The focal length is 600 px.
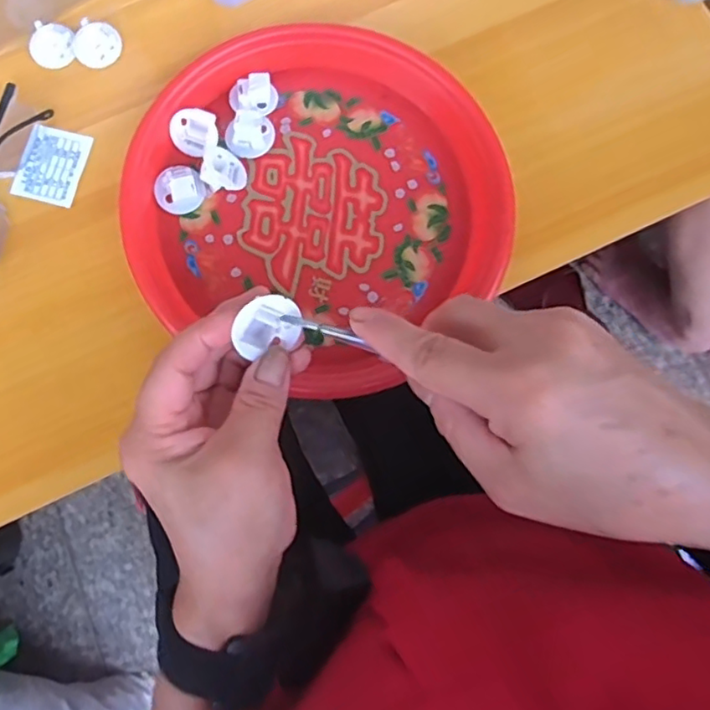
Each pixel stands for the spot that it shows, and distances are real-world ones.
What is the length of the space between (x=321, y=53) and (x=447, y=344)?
0.828ft

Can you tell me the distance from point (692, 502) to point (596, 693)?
7.0 cm

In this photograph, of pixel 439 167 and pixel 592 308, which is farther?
pixel 592 308

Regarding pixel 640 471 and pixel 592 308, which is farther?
pixel 592 308

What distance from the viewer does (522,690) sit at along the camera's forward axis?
235 mm

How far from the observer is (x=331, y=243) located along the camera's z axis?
1.280ft

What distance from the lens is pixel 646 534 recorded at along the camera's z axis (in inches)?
9.18

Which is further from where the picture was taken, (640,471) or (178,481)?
(178,481)

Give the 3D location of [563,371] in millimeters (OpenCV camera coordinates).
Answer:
(65, 2, 219)

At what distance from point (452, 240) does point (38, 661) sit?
0.775m

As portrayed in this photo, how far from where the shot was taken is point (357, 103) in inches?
15.72

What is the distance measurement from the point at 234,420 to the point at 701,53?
1.458ft

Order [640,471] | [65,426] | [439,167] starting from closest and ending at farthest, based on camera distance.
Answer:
[640,471] → [65,426] → [439,167]

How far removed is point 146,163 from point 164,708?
0.957ft

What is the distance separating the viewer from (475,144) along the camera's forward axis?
0.394 m

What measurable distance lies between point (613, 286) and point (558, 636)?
789mm

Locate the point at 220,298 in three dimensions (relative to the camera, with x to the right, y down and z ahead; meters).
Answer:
(-0.089, -0.039, 0.374)

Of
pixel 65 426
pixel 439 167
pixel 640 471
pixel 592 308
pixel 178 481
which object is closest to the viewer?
pixel 640 471

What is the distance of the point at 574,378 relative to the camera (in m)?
0.221

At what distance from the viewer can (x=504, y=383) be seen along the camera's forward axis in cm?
22.1

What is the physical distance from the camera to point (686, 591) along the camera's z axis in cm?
25.6

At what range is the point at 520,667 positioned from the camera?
0.242 metres

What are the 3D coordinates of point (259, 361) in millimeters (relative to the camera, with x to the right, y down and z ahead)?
(-46, 0, 276)
